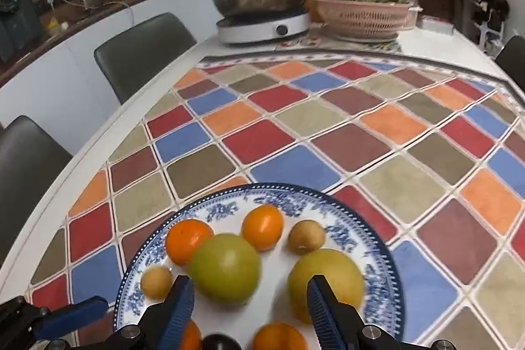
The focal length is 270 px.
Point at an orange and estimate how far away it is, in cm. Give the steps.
Position in the image: (187, 235)
Endpoints: (168, 257), (201, 221)
Size in pixels = sqrt((201 - 168)**2 + (257 - 221)**2) = 49 px
Real size ~ 3.8 cm
Distance from the camera = focal length * real size / size in pixels = 270 * 3.8 / 49 = 20.9 cm
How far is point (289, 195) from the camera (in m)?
0.224
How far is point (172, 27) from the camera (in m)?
0.725
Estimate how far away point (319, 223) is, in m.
0.190
